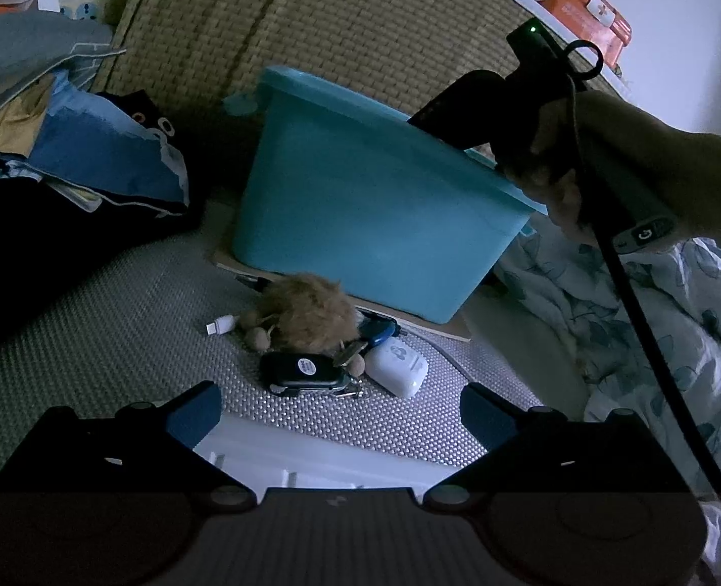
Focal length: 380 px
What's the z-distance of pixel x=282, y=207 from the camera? Maybe 26.7 centimeters.
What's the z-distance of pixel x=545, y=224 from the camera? Maybe 41.5 centimeters.
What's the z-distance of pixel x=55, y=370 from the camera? Maybe 14.9 centimeters.
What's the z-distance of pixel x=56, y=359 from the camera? Maybe 15.3 centimeters.
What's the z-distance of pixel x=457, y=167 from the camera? Maybe 25.1 centimeters.
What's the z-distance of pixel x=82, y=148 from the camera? Maybe 22.0 centimeters.
